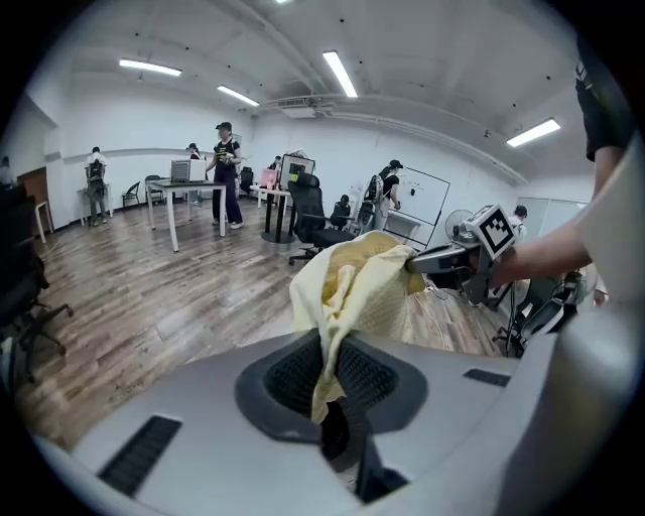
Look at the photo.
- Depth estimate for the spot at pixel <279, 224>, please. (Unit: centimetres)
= 212.3
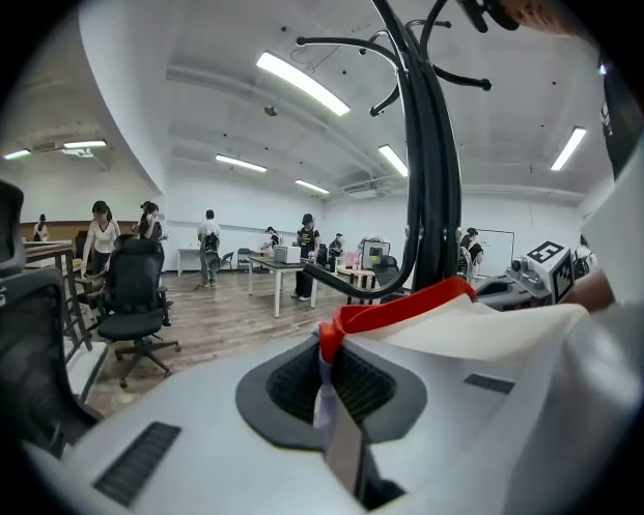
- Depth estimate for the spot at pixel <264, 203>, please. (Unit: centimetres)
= 490.7
